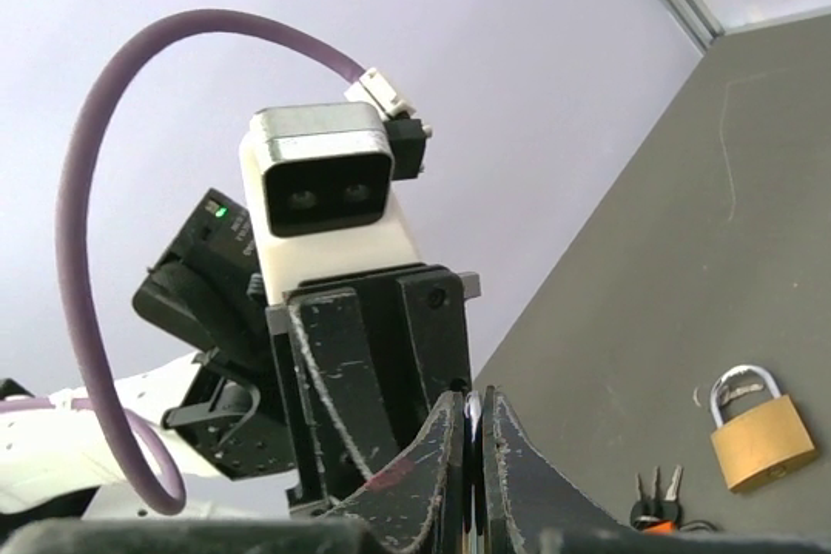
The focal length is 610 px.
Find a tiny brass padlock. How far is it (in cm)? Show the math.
Position in the image: (765, 443)
Edge pixels: (714, 443), (793, 404)
Apparent size = √((793 − 714)² + (443 − 404)²) = 88 px
Actual size ≈ 6.3 cm
Depth = focal length × actual size / apparent size = 610 × 6.3 / 88 = 43.7 cm
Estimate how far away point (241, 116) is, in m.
0.666
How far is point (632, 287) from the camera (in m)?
0.661
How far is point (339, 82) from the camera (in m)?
0.697
